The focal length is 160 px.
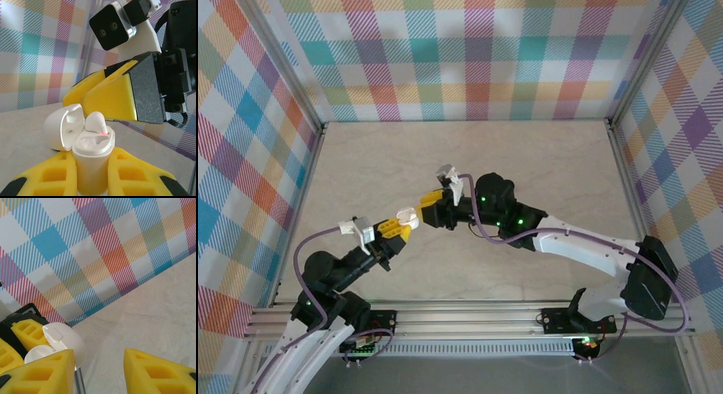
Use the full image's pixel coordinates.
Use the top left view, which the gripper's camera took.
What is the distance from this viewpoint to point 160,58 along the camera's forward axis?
0.148m

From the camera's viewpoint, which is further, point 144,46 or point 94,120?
point 144,46

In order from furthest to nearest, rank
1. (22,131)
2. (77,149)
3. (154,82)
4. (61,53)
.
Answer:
(61,53), (22,131), (154,82), (77,149)

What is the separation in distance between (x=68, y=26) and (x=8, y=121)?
55.1cm

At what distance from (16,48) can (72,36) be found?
32.3 centimetres

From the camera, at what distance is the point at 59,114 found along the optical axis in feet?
0.269

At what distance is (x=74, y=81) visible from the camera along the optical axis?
1.027 metres

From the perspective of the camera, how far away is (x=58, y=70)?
0.885 metres

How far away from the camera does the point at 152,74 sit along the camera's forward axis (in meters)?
0.132

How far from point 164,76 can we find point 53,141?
119 mm

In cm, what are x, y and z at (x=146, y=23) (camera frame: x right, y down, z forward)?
(5.0, -7.7, 16.8)

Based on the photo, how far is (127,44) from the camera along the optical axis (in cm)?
18.8

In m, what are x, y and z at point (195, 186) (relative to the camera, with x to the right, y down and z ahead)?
(0.318, 0.289, 0.529)

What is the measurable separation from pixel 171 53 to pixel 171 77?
2.2 centimetres

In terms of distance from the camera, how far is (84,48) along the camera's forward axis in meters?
0.987

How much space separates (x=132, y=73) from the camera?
11.5cm

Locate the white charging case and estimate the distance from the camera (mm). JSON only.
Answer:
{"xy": [90, 159], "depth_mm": 74}

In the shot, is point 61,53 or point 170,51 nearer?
point 170,51
